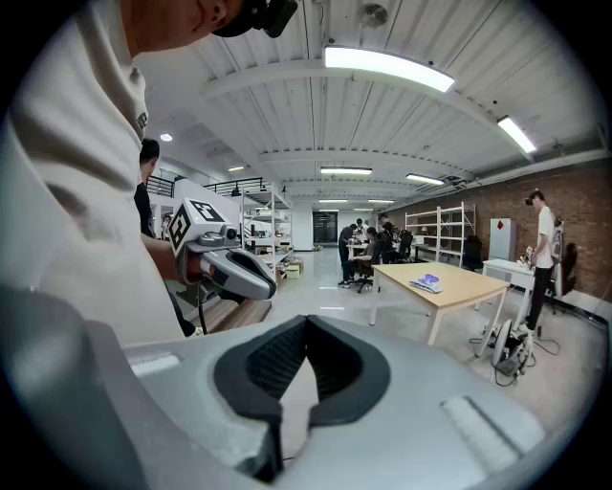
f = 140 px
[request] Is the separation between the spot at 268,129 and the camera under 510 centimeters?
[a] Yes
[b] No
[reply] a
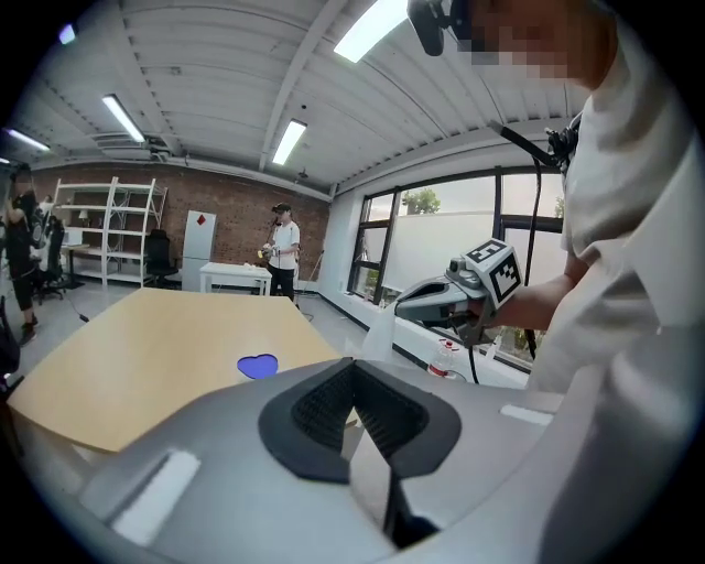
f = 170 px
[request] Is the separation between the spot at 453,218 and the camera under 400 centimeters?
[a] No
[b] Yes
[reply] b
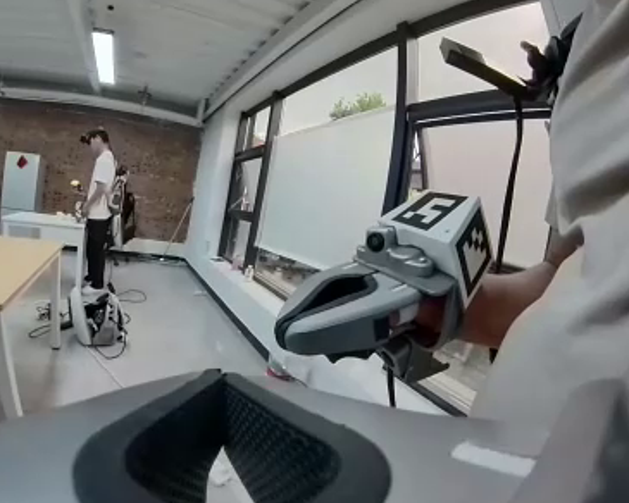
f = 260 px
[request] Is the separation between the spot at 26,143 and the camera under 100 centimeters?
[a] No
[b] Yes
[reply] a
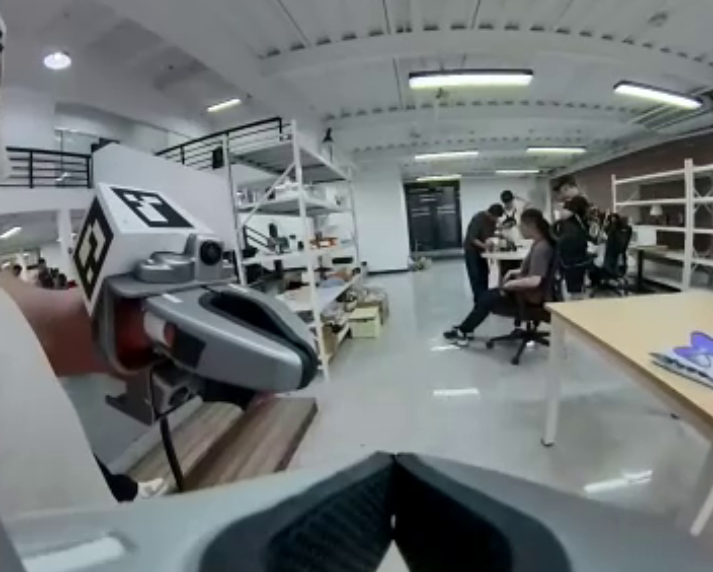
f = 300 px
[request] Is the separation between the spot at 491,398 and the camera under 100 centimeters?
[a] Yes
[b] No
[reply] b
